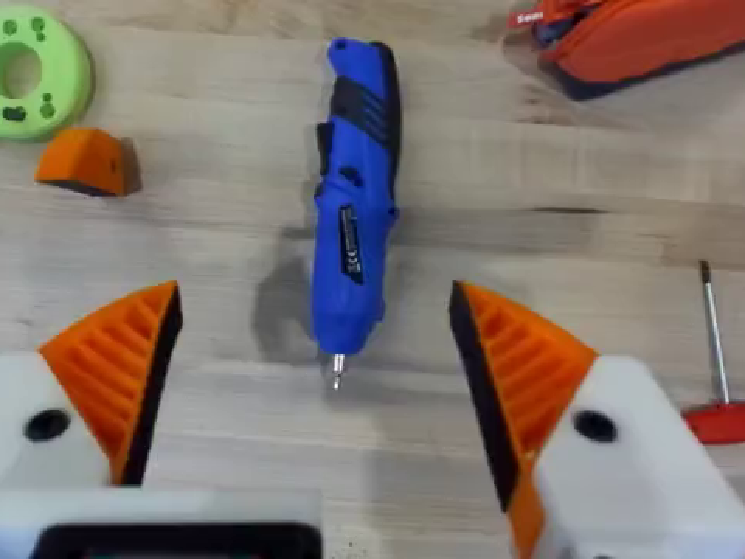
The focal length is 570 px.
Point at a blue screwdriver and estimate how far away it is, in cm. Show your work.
Pixel: (360, 129)
Edges: (352, 353), (361, 43)
Size in the image = sqrt((361 - 352)^2 + (353 - 43)^2) = 310 px
Physical size ≈ 19.7 cm
Depth = focal length * physical size / size in the image = 570 * 19.7 / 310 = 36.2 cm
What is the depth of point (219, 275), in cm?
39.9
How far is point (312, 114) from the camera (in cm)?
39.4
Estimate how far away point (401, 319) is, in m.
0.399
